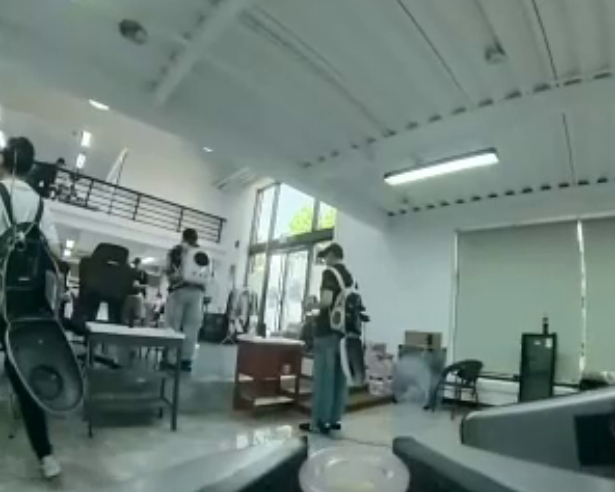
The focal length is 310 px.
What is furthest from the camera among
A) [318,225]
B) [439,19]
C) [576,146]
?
[318,225]

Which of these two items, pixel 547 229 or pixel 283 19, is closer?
pixel 283 19

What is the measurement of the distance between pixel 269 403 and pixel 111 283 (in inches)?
78.60

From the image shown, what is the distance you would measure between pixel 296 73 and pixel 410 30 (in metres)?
1.003

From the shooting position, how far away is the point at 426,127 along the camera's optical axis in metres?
2.867

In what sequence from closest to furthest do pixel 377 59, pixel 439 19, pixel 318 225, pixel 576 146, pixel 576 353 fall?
pixel 439 19 → pixel 377 59 → pixel 576 146 → pixel 576 353 → pixel 318 225

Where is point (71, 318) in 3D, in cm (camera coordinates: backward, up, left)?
(-242.6, -58.3, 208.6)

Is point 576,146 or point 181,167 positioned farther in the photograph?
point 181,167

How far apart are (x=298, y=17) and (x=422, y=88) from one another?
116.4cm

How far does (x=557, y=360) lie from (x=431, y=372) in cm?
176.8

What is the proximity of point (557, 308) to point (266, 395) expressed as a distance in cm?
393.0

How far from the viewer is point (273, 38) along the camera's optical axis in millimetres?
2193

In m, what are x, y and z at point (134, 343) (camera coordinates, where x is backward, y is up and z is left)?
(-2.277, -0.736, 1.381)

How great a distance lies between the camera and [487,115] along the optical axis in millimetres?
2470

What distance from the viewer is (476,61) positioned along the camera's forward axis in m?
2.020

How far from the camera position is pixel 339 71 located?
2.440 meters

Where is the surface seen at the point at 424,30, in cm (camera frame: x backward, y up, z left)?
(-188.5, 152.4, -76.4)

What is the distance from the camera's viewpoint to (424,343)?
172.58 inches

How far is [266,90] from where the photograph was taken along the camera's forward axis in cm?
275.4

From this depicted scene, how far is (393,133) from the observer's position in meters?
3.153

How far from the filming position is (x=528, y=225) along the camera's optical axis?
3869 mm

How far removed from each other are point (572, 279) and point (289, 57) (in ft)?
13.903

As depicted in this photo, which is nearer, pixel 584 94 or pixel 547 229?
pixel 584 94
